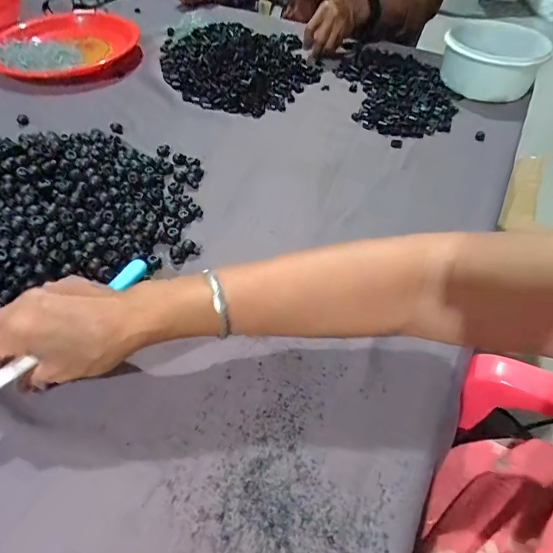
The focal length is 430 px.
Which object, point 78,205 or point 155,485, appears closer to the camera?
point 155,485

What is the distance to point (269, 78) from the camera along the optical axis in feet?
2.292

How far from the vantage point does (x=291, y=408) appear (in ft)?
1.173

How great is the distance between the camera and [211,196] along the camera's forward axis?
0.760 meters

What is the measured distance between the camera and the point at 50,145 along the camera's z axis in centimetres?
48.4

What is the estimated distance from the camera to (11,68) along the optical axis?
70.5 centimetres

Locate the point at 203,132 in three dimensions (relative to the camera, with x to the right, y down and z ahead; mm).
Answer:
(-118, -233, 688)

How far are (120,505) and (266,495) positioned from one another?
0.104m

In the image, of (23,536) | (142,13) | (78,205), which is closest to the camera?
(23,536)

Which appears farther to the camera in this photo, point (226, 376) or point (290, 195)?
point (290, 195)

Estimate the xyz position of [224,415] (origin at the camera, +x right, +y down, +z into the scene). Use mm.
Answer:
(-43, 114, 350)

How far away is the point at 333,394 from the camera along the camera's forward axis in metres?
0.369

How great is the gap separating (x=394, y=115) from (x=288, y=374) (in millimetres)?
459

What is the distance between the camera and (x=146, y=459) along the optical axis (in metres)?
0.326

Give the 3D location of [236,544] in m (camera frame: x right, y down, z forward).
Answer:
(-0.028, 0.183, 0.293)

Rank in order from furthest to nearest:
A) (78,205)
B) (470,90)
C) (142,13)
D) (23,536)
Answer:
(142,13)
(470,90)
(78,205)
(23,536)

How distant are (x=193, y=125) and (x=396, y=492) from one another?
586 millimetres

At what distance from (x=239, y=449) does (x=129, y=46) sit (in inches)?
30.41

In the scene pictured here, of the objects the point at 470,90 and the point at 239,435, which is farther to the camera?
the point at 470,90

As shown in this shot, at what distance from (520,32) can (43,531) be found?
0.974m

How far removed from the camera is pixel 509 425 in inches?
19.93

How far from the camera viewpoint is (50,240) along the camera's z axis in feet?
1.367

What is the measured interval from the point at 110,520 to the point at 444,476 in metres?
0.308
